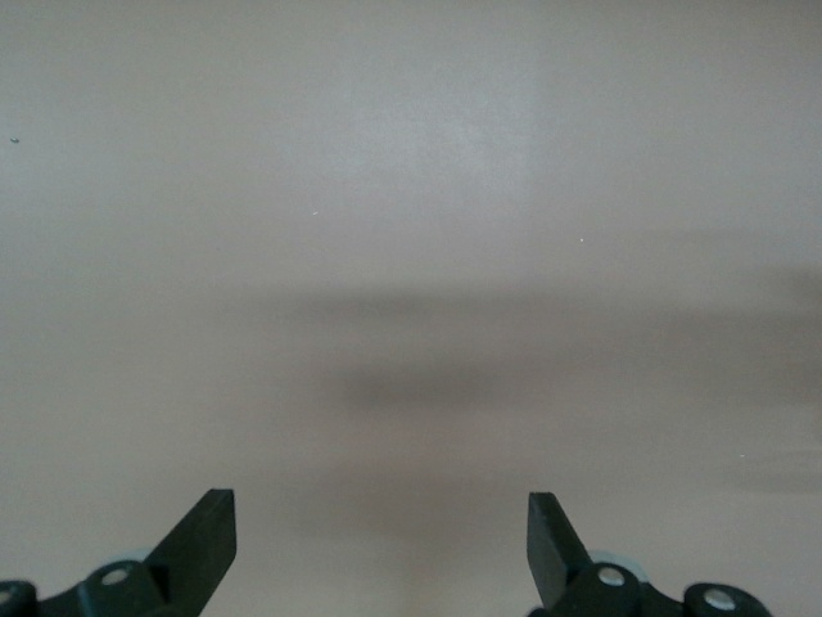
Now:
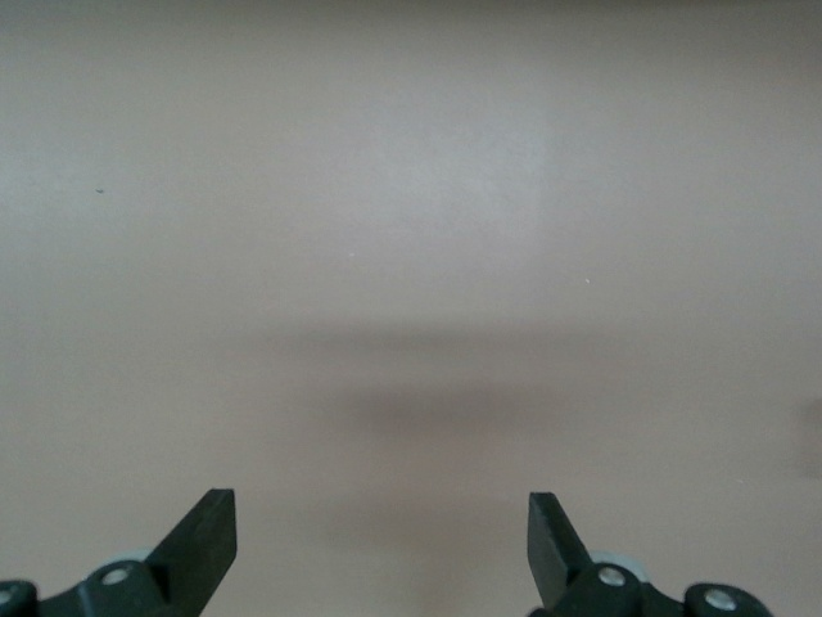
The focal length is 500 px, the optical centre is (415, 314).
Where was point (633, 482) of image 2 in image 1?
[629, 457]
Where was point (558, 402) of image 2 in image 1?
[548, 374]
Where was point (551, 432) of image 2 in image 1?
[541, 406]
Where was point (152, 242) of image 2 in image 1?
[84, 202]
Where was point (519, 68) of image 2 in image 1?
out of view
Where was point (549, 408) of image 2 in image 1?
[538, 380]
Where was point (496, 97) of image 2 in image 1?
[478, 25]
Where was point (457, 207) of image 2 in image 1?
[435, 157]
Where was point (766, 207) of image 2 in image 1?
[781, 153]
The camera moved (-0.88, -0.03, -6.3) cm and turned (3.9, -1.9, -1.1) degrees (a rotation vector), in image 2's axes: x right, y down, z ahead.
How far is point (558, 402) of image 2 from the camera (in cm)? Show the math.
Same point in image 1: (548, 374)
Lens distortion: small
Without the rotation = (548, 374) rotated by (-3.9, 1.9, 1.1) degrees = (566, 412)
Shift in y = 412 − 402 = 10 px
Pixels from centre = 412 − 314 = 98 px
Depth = (focal length × move down − pixels from centre × move ahead) / shift = (500 × (-0.03) − 98 × (-6.3)) / 10 = (-15 − (-617.4)) / 10 = 602.4 / 10 = 60.2 cm
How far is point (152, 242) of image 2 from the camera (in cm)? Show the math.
Same point in image 1: (84, 202)
Lens distortion: small
Without the rotation = (84, 202) rotated by (-3.9, 1.9, 1.1) degrees = (113, 233)
Shift in x = 113 − 152 = -39 px
Pixels from centre = 113 − 415 = -302 px
Depth = (focal length × move right − pixels from centre × move ahead) / shift = (500 × (-0.88) − (-302) × (-6.3)) / (-39) = (-440 − 1902.6) / (-39) = -2342.6 / (-39) = 60.1 cm
